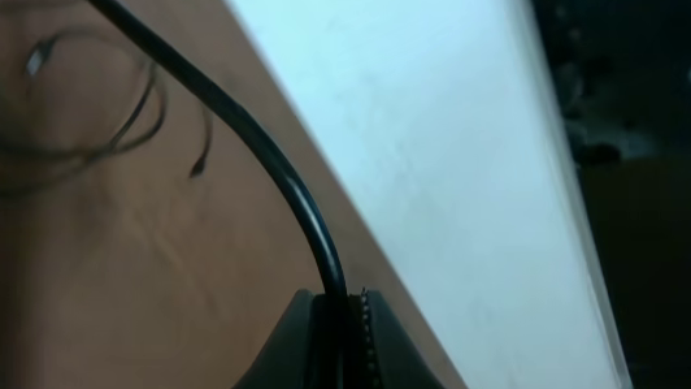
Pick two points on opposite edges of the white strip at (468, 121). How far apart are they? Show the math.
Real size ≈ 38.9 cm
Edges: (350, 195), (548, 71)
Apparent size = √((548 - 350)² + (195 - 71)²) = 234 px
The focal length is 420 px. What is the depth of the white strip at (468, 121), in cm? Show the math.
Distance = focal length · real size / apparent size = 420 · 38.9 / 234 = 69.8 cm
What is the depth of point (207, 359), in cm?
46.1
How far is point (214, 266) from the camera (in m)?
0.501
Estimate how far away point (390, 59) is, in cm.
61.9
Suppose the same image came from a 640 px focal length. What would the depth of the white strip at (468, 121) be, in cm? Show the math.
Distance = focal length · real size / apparent size = 640 · 38.9 / 234 = 106.4 cm
